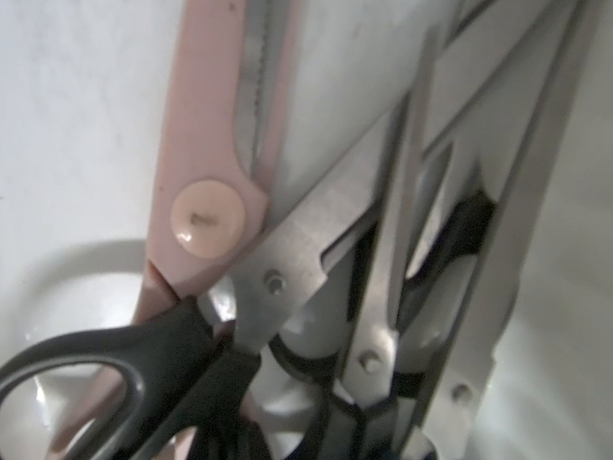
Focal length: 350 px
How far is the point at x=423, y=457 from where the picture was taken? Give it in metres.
0.087 meters

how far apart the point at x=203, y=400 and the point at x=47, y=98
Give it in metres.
0.074 meters

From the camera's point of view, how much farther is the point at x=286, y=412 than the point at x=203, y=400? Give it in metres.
0.026 meters

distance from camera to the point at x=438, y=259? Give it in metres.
0.086 meters

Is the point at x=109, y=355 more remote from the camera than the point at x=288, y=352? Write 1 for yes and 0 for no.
0

